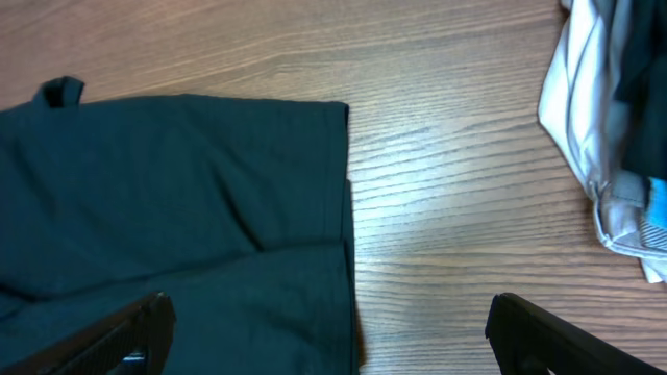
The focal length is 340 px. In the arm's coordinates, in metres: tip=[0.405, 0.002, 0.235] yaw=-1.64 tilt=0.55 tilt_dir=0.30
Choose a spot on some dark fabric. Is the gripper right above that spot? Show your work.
Dark fabric: at (642, 84)
Where the gripper would land: (385, 241)
Offset right in the picture ≈ 0.168 m
Offset up in the picture ≈ 0.109 m
Picture right, in the arm's axes = (cos(yaw), sin(yaw)) = (cos(-1.64), sin(-1.64)) = (-0.069, -0.998)
Picture up, in the arm's axes = (-sin(yaw), cos(yaw)) = (0.998, -0.069)
Move = offset right × picture right + offset up × picture up = 0.168 × (-0.069, -0.998) + 0.109 × (0.998, -0.069) = (0.097, -0.175) m
New position = tip + move = (0.405, 0.002) + (0.097, -0.175) = (0.502, -0.173) m
Length of the move = √(0.097² + (-0.175)²) = 0.200 m
Lined up (within 0.02 m)? 0.200 ≥ 0.02, so no
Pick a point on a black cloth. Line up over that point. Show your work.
Black cloth: at (174, 194)
Where the gripper would land: (385, 241)
Offset right in the picture ≈ -0.240 m
Offset up in the picture ≈ 0.048 m
Picture right, in the arm's axes = (cos(yaw), sin(yaw)) = (cos(-1.64), sin(-1.64)) = (-0.069, -0.998)
Picture up, in the arm's axes = (-sin(yaw), cos(yaw)) = (0.998, -0.069)
Move = offset right × picture right + offset up × picture up = -0.240 × (-0.069, -0.998) + 0.048 × (0.998, -0.069) = (0.064, 0.236) m
New position = tip + move = (0.405, 0.002) + (0.064, 0.236) = (0.469, 0.238) m
Length of the move = √(0.064² + 0.236²) = 0.245 m
Lined up already (within 0.02 m)? 0.245 ≥ 0.02, so no
